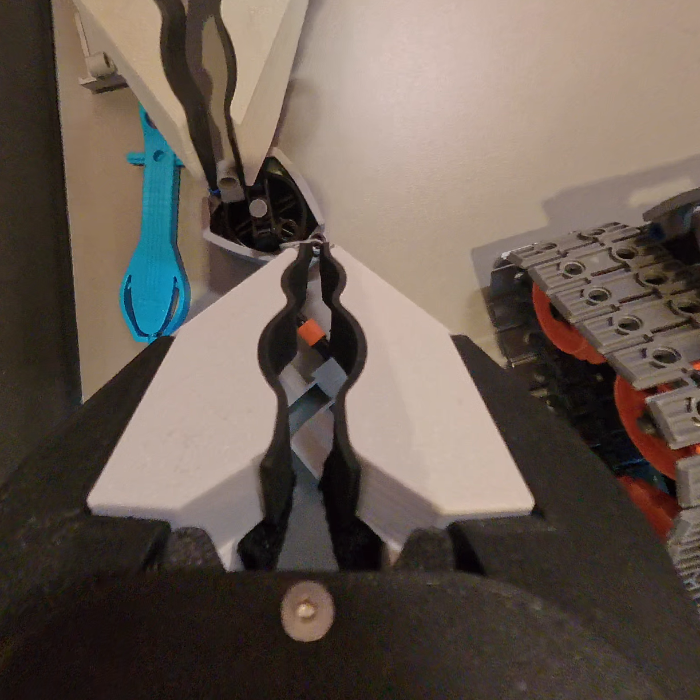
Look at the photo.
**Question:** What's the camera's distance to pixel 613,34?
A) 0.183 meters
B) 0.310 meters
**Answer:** A

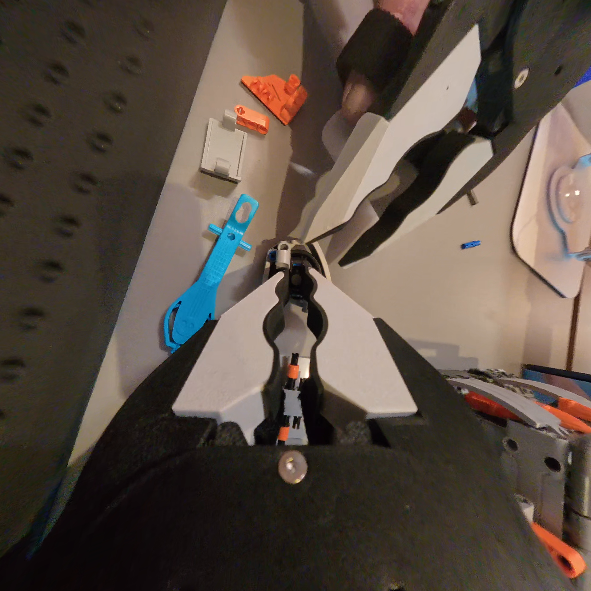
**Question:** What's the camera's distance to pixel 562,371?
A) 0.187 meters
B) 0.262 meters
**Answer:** B

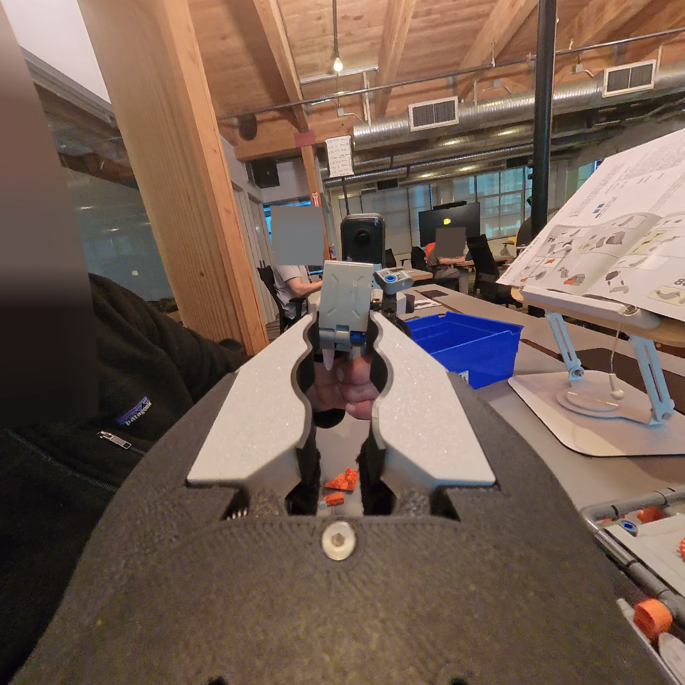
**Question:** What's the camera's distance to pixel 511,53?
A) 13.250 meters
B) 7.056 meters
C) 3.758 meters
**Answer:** C

